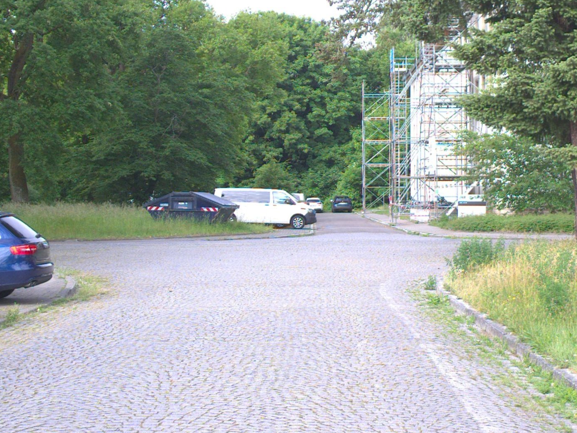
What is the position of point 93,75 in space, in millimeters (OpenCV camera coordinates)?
(-10284, -7370, 75120)

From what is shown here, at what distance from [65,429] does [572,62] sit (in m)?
20.7

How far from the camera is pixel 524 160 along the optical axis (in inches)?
2252

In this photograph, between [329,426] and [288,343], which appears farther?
[288,343]

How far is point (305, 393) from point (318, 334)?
16.1 feet

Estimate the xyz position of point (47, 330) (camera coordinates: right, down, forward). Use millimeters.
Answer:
(-2930, 1376, 17345)

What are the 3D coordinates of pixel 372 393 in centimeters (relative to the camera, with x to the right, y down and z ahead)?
(66, 138, 1116)

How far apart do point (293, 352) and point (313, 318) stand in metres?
3.76

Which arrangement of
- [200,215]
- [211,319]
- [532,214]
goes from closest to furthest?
[211,319] → [200,215] → [532,214]

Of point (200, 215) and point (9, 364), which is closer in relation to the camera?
point (9, 364)

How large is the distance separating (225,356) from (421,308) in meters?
6.86

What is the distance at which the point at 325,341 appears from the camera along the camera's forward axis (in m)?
15.3

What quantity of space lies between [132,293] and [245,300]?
3.06 meters

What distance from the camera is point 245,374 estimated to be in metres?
12.1

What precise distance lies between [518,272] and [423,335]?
19.1 ft

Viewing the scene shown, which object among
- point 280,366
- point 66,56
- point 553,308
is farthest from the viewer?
point 66,56

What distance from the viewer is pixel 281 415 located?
991 cm

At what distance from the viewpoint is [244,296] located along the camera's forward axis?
2241cm

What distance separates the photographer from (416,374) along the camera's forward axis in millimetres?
12547

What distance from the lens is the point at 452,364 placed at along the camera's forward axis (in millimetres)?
13238

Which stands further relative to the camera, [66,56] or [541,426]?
[66,56]

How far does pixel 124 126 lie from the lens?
74544mm

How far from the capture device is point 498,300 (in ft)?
63.1
